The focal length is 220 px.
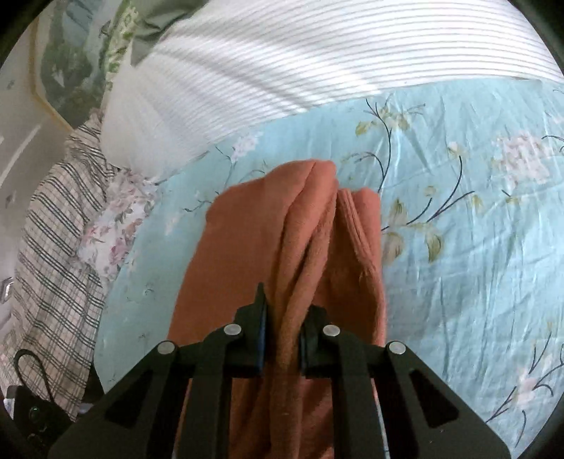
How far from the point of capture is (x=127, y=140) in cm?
47.4

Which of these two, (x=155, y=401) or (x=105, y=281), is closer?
(x=155, y=401)

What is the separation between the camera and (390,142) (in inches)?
7.05

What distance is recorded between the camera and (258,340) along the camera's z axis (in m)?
0.08

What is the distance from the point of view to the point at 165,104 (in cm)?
34.4

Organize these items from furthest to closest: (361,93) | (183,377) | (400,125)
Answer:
(361,93) → (400,125) → (183,377)

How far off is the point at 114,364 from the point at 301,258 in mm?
550

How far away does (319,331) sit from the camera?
81 millimetres

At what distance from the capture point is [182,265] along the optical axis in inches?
13.49

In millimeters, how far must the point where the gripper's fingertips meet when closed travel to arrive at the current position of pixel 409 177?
135

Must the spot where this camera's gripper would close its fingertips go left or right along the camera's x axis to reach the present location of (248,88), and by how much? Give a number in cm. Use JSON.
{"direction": "left", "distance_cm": 5.2}

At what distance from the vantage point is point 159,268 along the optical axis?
0.39 meters

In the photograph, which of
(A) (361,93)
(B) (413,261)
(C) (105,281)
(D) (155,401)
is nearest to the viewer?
(D) (155,401)

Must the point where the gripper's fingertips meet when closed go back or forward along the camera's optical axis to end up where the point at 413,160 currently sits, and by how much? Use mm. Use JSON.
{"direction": "forward", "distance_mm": 26}

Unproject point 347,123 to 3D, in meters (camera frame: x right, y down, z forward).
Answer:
(0.084, -0.134, 0.234)

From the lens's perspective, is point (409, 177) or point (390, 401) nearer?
point (390, 401)

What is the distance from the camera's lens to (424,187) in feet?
0.46

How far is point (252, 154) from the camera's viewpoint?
0.34 metres

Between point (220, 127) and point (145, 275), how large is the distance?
365 millimetres

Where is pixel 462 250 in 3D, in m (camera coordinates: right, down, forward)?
(0.118, 0.011, 0.103)

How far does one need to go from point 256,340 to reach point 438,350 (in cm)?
10.7

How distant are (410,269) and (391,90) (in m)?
0.23

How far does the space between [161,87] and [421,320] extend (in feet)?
1.66

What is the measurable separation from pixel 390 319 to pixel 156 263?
1.467 ft

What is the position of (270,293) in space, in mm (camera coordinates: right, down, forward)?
(-4, 29, 104)

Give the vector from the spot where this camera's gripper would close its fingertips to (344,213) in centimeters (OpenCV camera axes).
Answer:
(4.1, -4.9, 0.7)

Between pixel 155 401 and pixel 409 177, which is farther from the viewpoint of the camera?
pixel 409 177
